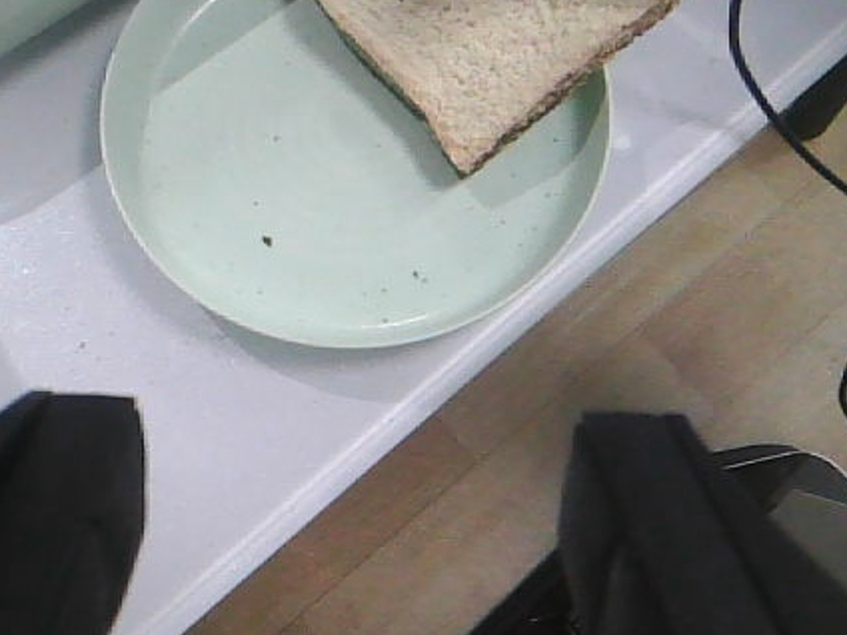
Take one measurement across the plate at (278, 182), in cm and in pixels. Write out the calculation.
Actual size ≈ 17.7 cm
Edges: (116, 49), (550, 263)
Size in the image = √((550 - 116)² + (263 - 49)²) = 484 px
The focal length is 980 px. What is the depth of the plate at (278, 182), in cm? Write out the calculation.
Distance = focal length × actual size / size in the image = 980 × 17.7 / 484 = 35.8 cm
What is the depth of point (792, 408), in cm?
111.3
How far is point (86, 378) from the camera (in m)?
0.345
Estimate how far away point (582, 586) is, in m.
0.102
